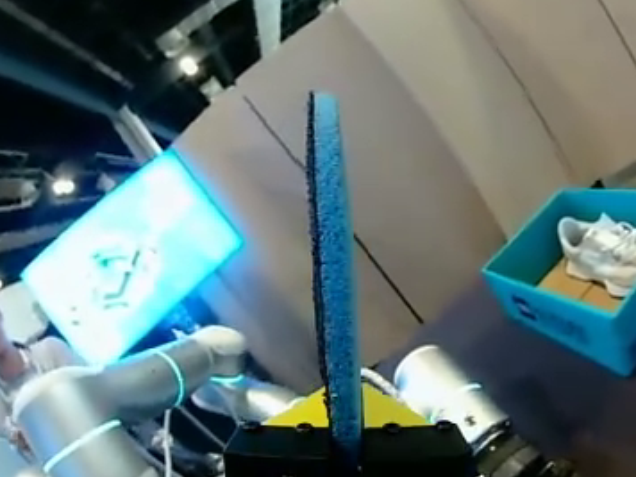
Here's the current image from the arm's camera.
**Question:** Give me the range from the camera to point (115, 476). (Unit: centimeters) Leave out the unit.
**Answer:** 30.8

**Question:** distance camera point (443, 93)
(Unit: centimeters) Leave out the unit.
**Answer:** 176.9

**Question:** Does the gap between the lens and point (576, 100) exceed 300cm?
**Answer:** No.

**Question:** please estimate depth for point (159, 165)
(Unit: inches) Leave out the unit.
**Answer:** 69.1

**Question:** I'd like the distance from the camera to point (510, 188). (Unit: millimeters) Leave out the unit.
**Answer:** 1881

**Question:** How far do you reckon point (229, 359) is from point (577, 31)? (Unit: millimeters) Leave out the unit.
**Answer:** 2459

